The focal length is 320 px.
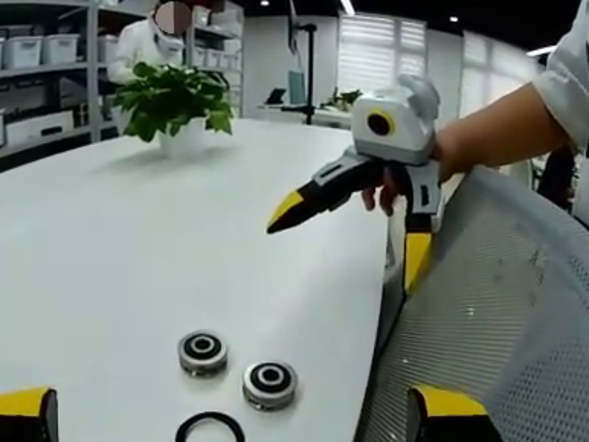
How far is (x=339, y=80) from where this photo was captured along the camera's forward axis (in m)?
5.308

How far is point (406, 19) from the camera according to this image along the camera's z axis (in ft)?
14.760

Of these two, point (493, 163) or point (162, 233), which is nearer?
point (493, 163)

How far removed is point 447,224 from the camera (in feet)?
1.174

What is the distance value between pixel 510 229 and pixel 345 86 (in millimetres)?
5627

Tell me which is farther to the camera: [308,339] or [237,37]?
[237,37]

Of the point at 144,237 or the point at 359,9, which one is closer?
the point at 144,237

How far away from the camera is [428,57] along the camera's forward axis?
4637 mm

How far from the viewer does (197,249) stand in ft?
1.415

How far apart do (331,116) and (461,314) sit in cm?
334.9

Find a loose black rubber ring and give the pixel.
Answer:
(211, 439)

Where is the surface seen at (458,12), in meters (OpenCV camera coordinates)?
(2.797, -3.389, 3.955)

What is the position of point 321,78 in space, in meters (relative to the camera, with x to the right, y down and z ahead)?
(0.538, -2.538, 5.379)

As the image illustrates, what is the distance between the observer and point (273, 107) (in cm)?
216.2

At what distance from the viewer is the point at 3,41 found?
1192 millimetres

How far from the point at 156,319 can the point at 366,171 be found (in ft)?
0.851

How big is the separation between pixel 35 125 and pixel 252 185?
223.6 centimetres

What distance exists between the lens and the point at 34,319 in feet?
0.821
